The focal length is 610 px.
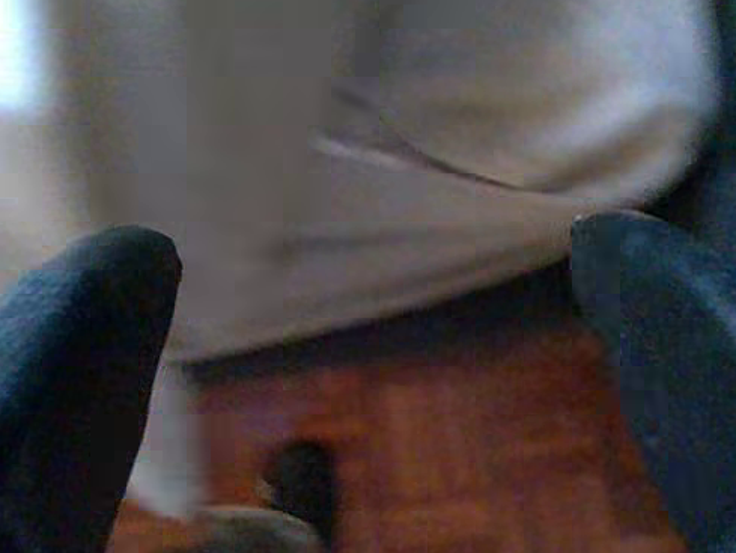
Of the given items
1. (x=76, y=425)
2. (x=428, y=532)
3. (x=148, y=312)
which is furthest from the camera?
(x=428, y=532)

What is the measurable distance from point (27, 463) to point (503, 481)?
63.7 centimetres

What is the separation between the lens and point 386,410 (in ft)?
2.11

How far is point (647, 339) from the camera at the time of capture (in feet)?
0.26

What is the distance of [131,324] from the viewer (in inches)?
3.22

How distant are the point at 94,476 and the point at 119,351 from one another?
0.01 m

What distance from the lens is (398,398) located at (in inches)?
25.31

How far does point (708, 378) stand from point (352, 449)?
1.966 ft

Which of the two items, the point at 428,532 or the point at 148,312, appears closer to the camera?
the point at 148,312

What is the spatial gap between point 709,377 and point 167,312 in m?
0.08

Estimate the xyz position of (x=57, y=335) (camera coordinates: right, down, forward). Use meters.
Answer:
(-0.033, 0.006, 0.064)

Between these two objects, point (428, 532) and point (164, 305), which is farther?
point (428, 532)

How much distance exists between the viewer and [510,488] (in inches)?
25.01

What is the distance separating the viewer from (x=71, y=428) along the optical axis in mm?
66

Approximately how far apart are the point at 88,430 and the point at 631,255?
7.2cm

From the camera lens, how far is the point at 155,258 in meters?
0.09

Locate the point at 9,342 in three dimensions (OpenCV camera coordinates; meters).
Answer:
(-0.036, 0.007, 0.061)

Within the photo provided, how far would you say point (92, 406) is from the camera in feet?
0.23

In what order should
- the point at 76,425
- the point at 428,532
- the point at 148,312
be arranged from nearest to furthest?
1. the point at 76,425
2. the point at 148,312
3. the point at 428,532

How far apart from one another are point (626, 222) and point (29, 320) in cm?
7.7

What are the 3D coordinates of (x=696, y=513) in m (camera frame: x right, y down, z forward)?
(0.038, 0.028, 0.069)

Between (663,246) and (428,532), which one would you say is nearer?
(663,246)

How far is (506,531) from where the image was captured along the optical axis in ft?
2.09
